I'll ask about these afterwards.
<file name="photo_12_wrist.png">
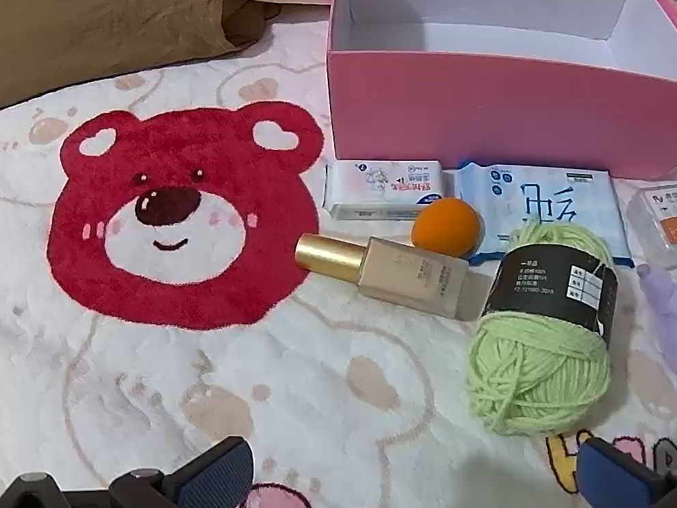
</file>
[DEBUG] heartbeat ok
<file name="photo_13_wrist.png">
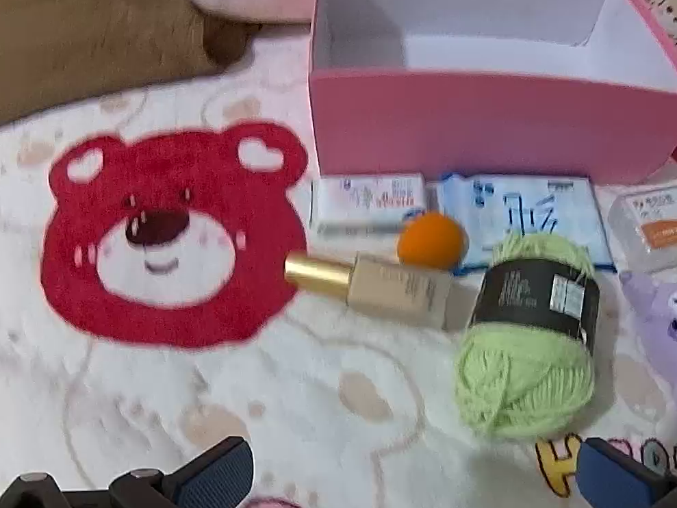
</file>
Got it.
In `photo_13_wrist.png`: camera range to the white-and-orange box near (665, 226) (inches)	13.8
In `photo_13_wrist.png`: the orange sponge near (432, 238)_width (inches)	1.8
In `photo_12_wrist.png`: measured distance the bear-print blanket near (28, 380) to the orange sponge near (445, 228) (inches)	11.5
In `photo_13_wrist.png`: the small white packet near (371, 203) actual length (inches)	3.2
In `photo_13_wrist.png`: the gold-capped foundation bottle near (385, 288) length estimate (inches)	4.2
